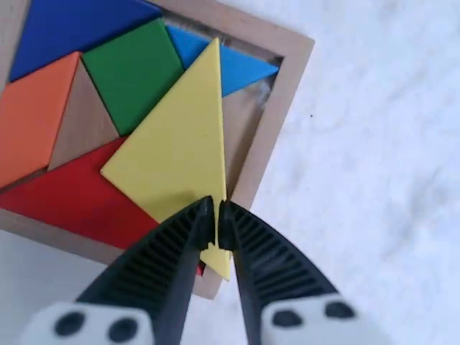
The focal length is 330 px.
<question>Before I do anything, I need to know how wide the green square is. In millimeters, please. Answer in JSON.</question>
<answer>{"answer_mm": 39}</answer>
<question>How far away from the viewer does the square wooden tray sit? In millimeters, please. Answer in JSON.</question>
<answer>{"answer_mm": 149}</answer>
<question>distance from the dark blue triangle seen at (x=61, y=28) to the green square seen at (x=134, y=67)? In millimeters, please. Answer in JSON.</question>
<answer>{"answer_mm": 37}</answer>
<question>Find the real distance, not the image one, between the square wooden tray seen at (x=256, y=109) and the yellow triangle seen at (x=168, y=165). In millimeters, please. Answer in JSON.</question>
<answer>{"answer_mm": 47}</answer>
<question>From this vantage point, how far off is the green square? In millimeters, please. Answer in JSON.</question>
<answer>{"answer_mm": 147}</answer>
